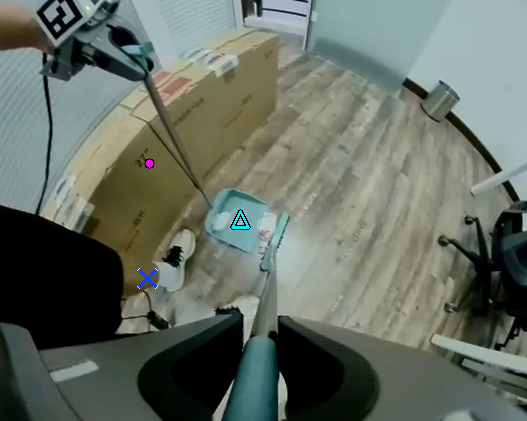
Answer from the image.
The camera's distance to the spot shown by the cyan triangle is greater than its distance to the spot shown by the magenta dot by 0.29 m.
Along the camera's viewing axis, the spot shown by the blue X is 0.46 m out.
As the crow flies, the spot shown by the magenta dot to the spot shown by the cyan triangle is 0.44 m.
